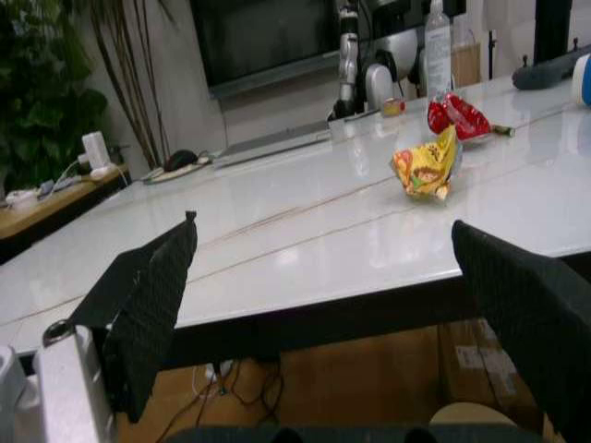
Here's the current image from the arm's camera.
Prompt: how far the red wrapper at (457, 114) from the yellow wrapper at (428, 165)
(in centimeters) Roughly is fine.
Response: Roughly 17 cm

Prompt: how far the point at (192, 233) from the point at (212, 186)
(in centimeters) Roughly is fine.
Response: Roughly 54 cm

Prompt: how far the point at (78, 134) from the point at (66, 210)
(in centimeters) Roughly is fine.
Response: Roughly 136 cm

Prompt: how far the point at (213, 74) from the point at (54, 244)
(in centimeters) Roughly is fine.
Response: Roughly 203 cm

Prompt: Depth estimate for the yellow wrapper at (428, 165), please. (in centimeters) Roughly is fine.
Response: Roughly 35 cm

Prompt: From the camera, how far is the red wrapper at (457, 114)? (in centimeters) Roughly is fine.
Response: Roughly 46 cm

